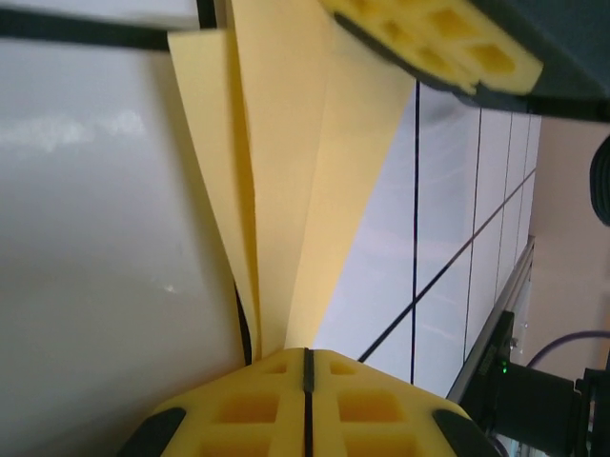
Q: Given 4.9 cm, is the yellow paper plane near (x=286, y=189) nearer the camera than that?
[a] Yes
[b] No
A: b
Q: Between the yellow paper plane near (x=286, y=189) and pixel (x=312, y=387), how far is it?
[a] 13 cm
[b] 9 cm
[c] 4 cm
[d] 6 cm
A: c
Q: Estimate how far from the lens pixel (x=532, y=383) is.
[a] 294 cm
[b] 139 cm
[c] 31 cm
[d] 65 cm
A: c
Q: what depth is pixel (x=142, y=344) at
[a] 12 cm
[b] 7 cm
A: b
